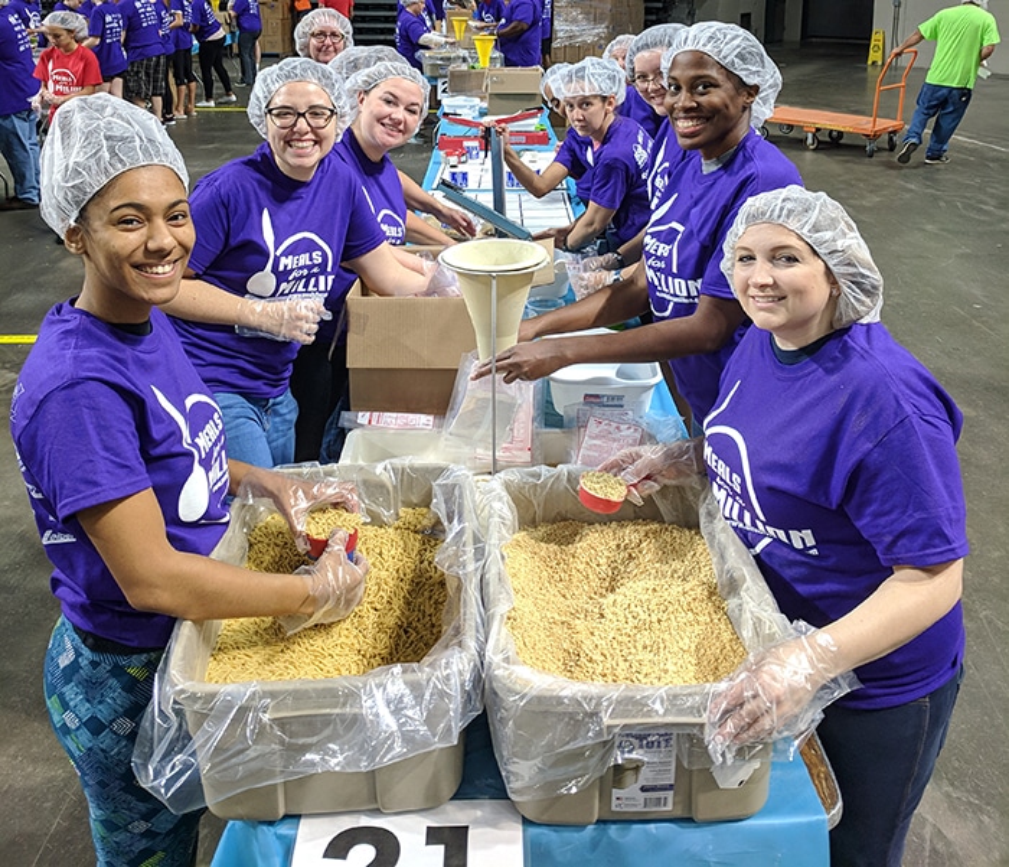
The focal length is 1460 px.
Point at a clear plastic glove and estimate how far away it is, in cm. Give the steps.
Pixel: (776, 694)
Endpoints: (705, 742), (836, 652)
Size in the image = √((836 − 705)² + (742 − 652)²) = 159 px
Actual size ≈ 21.5 cm
Distance from the camera = focal length × actual size / size in the image = 1460 × 21.5 / 159 = 197.4 cm
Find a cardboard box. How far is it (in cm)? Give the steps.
Pixel: (410, 346)
Endpoints: (350, 388), (552, 248)
Size in the image = √((552 − 350)² + (388 − 248)²) = 246 px
Actual size ≈ 53.1 cm
Distance from the camera = focal length × actual size / size in the image = 1460 × 53.1 / 246 = 315.1 cm
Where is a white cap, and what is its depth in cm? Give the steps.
Pixel: (822, 240)
Endpoints: (751, 196), (881, 295)
Size in the image = √((881 − 751)² + (295 − 196)²) = 163 px
Actual size ≈ 24.6 cm
Distance from the camera = focal length × actual size / size in the image = 1460 × 24.6 / 163 = 220.3 cm
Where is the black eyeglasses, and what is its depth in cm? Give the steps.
Pixel: (309, 116)
Endpoints: (267, 116), (336, 114)
Size in the image = √((336 − 267)² + (116 − 114)²) = 69 px
Actual size ≈ 14.6 cm
Distance from the camera = focal length × actual size / size in the image = 1460 × 14.6 / 69 = 308.9 cm
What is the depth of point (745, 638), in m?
2.14
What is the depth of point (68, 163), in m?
2.09
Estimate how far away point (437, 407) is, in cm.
326.1
